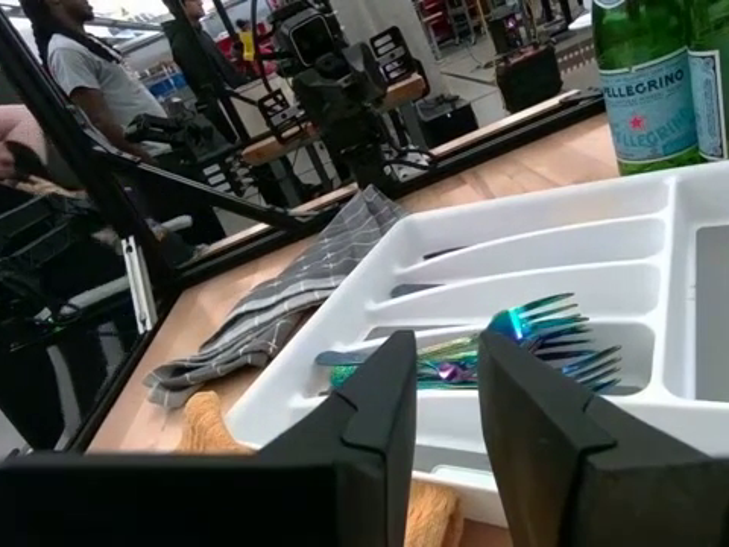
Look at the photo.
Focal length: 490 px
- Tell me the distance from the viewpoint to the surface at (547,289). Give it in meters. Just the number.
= 0.376
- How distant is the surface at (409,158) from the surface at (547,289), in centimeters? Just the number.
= 49.0
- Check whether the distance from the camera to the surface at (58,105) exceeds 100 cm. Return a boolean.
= false
